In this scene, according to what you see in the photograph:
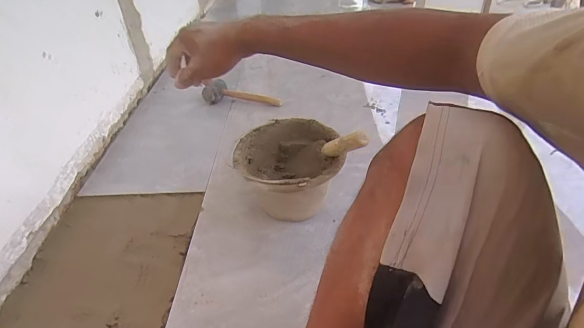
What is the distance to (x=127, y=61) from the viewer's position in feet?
4.153

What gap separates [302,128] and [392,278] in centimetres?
60.1

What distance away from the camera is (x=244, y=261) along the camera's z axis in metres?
0.772

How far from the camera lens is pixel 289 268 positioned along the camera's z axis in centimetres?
75.4

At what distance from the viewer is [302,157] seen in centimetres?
88.7

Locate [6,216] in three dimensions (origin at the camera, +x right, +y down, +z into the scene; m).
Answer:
(-0.620, 0.113, 0.771)

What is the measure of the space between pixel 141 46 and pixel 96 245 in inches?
33.76

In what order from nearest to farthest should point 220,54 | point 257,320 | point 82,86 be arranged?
point 220,54
point 257,320
point 82,86

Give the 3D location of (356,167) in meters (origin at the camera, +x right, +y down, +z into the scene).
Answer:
(0.185, 0.010, 1.013)

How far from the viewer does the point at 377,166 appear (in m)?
0.339

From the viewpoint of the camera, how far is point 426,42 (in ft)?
1.136

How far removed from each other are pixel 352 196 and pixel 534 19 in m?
0.664

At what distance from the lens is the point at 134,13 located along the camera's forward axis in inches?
51.65

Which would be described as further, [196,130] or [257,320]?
[196,130]

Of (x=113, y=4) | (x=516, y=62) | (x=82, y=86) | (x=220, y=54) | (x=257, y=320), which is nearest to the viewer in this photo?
(x=516, y=62)

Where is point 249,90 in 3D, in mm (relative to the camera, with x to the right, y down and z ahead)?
(-173, -301, 1458)

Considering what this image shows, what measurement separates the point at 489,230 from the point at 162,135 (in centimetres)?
111.8

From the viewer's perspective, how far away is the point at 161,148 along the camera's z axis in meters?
1.160

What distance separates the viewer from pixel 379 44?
1.208 ft

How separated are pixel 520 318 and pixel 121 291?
2.369 feet

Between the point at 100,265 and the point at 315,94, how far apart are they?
2.773 feet

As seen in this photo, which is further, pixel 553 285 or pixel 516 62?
pixel 553 285

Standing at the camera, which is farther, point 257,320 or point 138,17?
point 138,17
